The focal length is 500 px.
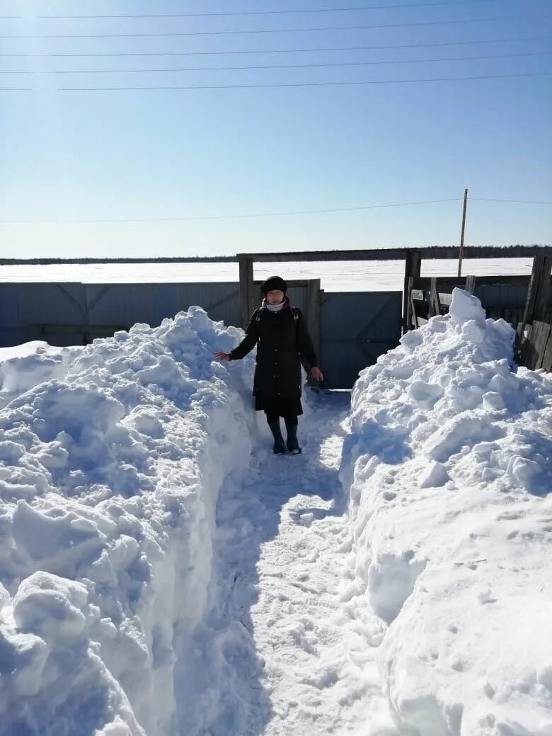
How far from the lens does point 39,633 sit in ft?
5.24

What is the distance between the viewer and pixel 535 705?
60.6 inches

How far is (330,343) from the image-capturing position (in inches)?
348

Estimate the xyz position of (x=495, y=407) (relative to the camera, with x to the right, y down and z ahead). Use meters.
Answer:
(1.57, 0.28, 3.55)

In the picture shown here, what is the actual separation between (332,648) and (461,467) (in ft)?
4.33

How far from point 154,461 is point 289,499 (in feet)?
4.64

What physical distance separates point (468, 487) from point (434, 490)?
0.22 metres

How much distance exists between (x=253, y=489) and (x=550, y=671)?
9.96 ft

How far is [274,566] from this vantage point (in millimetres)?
3225

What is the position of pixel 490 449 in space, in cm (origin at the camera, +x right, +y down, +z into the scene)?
(133, 51, 309)

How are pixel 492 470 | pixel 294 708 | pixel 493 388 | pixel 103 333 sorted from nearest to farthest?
pixel 294 708 < pixel 492 470 < pixel 493 388 < pixel 103 333

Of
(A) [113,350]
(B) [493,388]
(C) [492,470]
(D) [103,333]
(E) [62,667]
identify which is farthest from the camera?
(D) [103,333]

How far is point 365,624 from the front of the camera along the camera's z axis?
2.64 meters

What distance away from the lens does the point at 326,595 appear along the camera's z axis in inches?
116

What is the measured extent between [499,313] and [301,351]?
3916 millimetres

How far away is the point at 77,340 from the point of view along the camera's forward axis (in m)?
9.98

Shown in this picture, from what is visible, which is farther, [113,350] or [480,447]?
[113,350]

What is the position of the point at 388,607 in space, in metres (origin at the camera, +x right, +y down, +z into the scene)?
(0.58, 1.24, 2.58)

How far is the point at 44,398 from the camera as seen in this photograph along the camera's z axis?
3066 millimetres

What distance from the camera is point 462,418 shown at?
3.40 metres

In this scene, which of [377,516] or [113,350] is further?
[113,350]

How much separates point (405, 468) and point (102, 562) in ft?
7.11

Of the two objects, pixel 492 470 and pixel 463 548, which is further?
pixel 492 470
